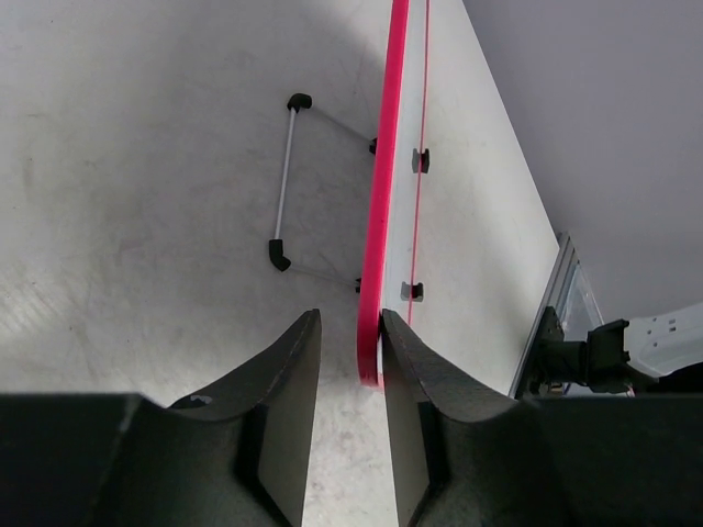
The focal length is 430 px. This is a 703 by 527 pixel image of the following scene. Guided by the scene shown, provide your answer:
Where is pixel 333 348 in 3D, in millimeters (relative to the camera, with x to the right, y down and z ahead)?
(-18, 66, 365)

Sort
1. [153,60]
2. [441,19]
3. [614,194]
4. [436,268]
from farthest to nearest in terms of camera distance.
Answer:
[614,194], [441,19], [436,268], [153,60]

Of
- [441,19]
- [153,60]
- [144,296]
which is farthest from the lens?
[441,19]

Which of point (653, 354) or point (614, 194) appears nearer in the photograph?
point (653, 354)

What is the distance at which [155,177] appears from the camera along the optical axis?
274 mm

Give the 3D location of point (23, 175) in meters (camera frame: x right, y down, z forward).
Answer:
(-0.173, -0.050, 0.223)

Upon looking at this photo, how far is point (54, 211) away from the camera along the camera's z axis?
9.10 inches

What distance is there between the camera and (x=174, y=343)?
26.9 cm

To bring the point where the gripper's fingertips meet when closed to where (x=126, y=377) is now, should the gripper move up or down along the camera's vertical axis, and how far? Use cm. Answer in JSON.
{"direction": "down", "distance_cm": 4.4}

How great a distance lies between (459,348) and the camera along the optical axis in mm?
510

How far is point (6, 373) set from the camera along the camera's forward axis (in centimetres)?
20.8

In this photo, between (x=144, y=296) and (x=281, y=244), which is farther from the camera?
(x=281, y=244)

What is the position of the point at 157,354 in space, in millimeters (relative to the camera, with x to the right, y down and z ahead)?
(-120, 51, 261)

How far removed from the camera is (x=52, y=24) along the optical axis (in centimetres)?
24.2

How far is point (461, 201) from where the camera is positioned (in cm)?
56.1

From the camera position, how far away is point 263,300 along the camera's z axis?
321 mm

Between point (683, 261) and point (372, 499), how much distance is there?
2.393ft

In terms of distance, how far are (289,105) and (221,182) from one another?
101 millimetres

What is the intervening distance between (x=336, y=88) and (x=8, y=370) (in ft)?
1.104

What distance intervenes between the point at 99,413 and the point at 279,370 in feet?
0.198

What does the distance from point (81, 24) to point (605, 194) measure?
79.2 cm

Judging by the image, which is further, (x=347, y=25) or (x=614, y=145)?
(x=614, y=145)

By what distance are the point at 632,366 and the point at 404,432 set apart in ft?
1.837

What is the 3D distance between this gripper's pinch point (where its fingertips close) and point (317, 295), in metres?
0.213

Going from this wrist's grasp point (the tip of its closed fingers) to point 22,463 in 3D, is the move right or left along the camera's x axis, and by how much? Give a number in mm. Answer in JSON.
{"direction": "left", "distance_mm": 22}

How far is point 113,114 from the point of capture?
25.9 cm

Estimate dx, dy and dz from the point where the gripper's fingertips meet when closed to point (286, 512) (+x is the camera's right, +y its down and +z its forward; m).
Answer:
(-0.013, 0.035, -0.058)
